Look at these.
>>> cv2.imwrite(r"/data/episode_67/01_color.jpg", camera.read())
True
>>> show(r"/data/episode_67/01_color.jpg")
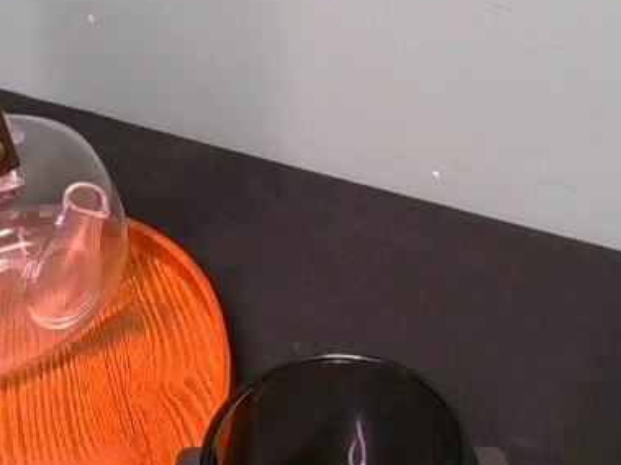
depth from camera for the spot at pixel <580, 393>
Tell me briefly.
About 24.4 centimetres from the camera.
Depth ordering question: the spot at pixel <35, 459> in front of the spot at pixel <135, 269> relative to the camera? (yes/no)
yes
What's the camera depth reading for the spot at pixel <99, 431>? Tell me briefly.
Maybe 24.5 centimetres.
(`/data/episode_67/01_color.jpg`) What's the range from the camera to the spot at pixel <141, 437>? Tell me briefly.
24.0 centimetres, roughly.
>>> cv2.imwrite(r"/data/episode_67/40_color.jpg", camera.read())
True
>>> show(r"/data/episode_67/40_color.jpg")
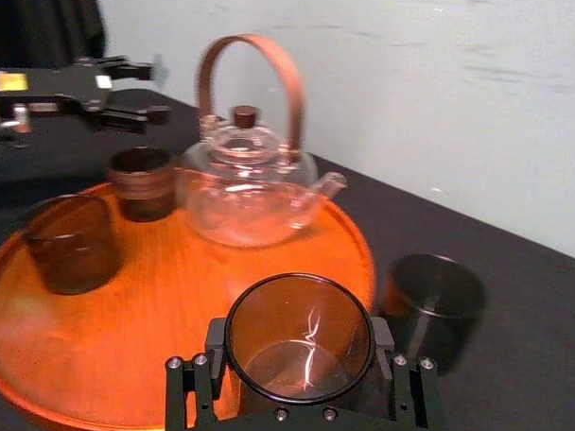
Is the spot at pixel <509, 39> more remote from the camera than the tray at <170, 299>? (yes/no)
yes
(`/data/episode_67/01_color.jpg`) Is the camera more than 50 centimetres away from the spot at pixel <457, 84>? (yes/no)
no
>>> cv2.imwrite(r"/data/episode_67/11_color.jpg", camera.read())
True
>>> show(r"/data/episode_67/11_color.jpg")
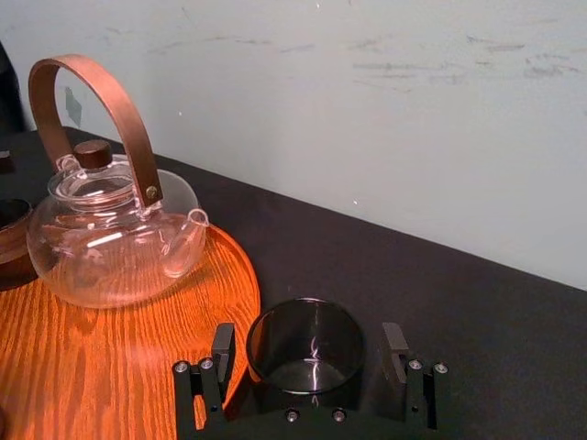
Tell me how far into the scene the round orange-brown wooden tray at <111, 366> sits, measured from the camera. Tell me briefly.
Roughly 25.8 centimetres from the viewpoint.
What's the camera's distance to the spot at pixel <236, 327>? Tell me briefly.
Maybe 28.5 centimetres.
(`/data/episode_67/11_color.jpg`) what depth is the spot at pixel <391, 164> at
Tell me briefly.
Maybe 37.6 centimetres.
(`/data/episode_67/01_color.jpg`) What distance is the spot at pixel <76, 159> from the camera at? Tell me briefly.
Roughly 29.2 centimetres.
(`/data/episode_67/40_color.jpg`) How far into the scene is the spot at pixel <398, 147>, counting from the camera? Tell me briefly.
Maybe 50.0 centimetres.
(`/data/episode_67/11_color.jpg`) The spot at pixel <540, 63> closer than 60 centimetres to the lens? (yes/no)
yes
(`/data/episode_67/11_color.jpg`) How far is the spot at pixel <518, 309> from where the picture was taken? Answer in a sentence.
The camera is 29.5 centimetres from the spot at pixel <518, 309>.
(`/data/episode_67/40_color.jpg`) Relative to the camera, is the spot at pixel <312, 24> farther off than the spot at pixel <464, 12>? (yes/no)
yes
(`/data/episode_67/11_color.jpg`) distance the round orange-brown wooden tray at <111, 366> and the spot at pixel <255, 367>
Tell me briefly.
~13.4 centimetres
